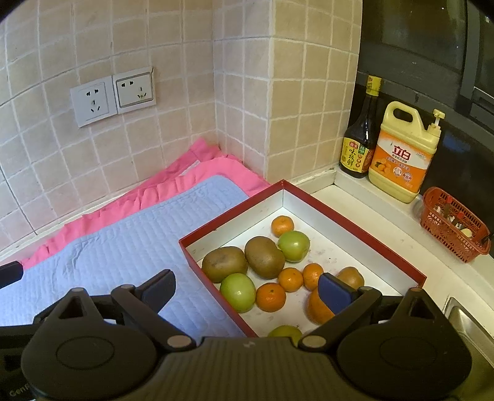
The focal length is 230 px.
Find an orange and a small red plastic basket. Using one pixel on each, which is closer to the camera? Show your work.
Orange: pixel (270, 295), depth ~ 30.0 cm
Small red plastic basket: pixel (429, 216), depth ~ 39.5 cm
Depths: 30.0 < 39.5
Answer: orange
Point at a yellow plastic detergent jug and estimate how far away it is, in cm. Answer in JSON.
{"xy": [405, 149], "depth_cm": 42.1}
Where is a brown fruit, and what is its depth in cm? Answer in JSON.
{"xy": [350, 276], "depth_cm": 29.9}
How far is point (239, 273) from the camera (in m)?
0.314
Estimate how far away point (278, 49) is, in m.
0.305
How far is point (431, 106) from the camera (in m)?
0.353
